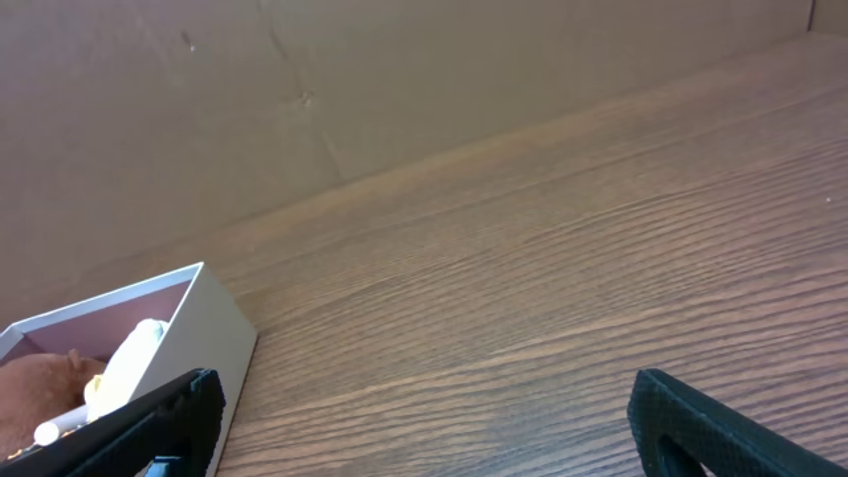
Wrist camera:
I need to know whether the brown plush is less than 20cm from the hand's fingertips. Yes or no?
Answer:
no
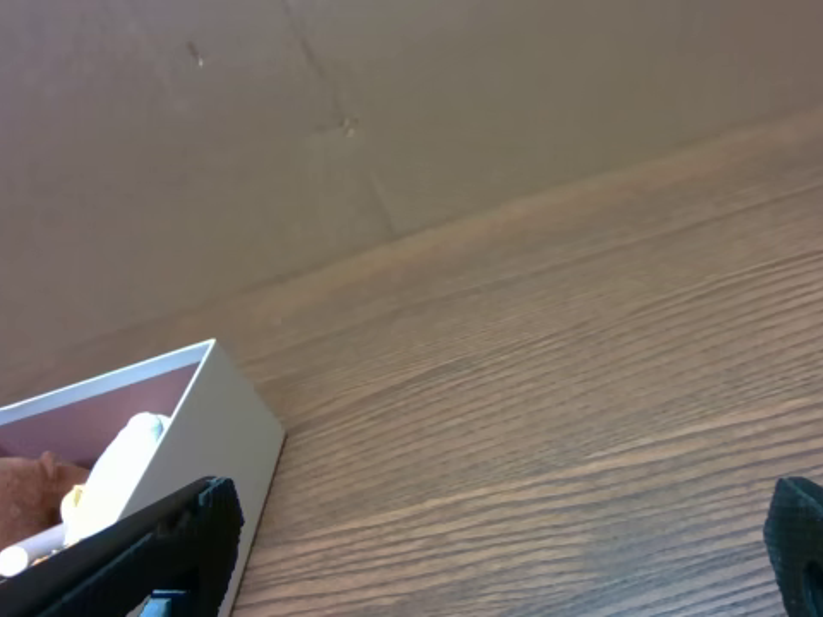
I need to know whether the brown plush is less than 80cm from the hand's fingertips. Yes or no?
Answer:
yes
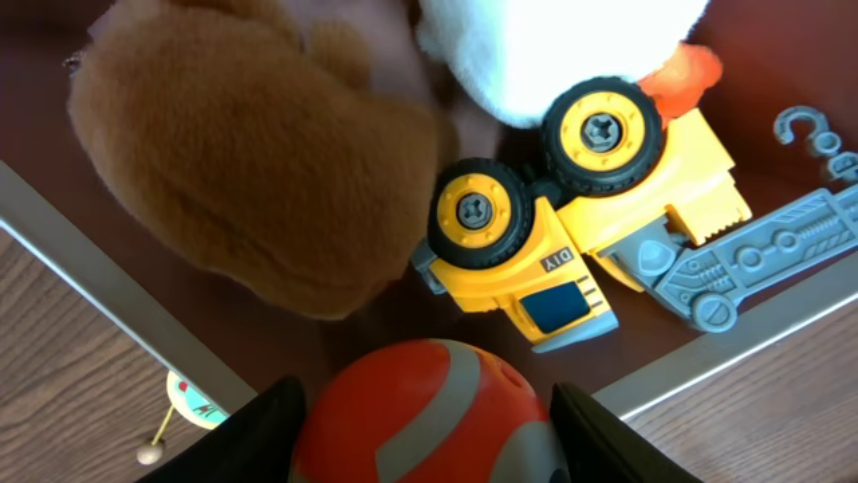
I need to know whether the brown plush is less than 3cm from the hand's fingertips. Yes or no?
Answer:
no
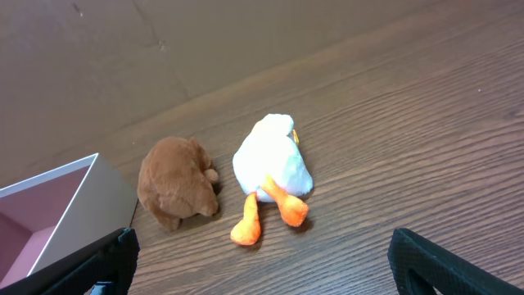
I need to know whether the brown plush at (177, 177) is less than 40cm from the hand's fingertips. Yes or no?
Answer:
yes
